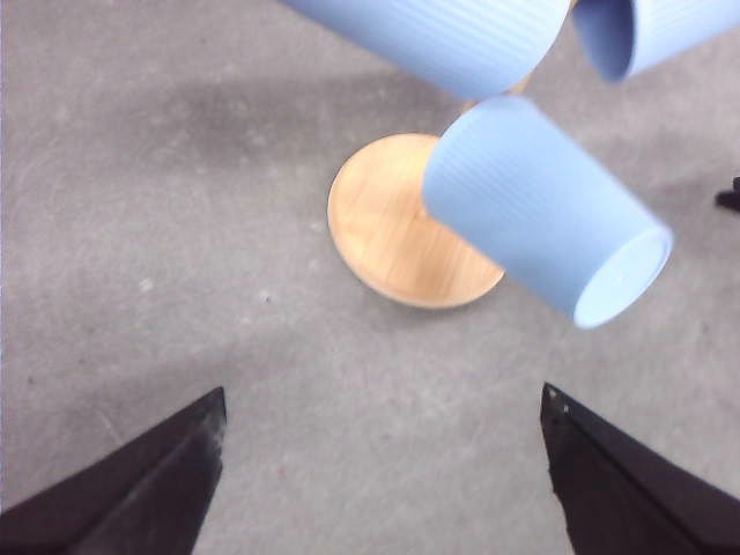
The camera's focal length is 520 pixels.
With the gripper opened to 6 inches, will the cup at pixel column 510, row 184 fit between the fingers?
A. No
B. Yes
B
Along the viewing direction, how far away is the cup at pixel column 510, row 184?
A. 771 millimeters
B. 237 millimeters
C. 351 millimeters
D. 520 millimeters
B
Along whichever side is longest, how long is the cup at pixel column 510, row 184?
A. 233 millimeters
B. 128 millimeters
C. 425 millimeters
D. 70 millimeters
B
